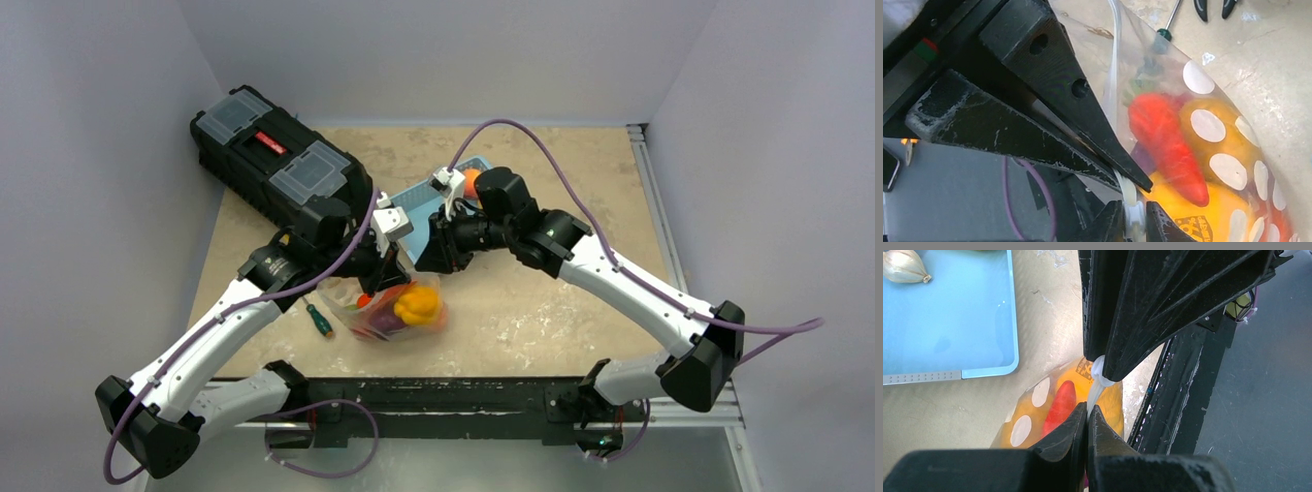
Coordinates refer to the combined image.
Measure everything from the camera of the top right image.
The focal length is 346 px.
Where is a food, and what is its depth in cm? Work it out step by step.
Location: (1166, 138)
Edge pixels: (1146, 93), (1183, 195)
Size in the image = sqrt((1183 - 1146)**2 + (195 - 93)**2) = 109 px
Actual size ~ 7.0 cm
Distance from the camera = focal length * actual size / size in the image = 346 * 7.0 / 109 = 22.2 cm
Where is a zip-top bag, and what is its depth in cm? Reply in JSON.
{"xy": [1229, 170], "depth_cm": 23.4}
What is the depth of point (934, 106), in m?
0.099
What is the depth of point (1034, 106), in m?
0.133
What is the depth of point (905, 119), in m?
0.100
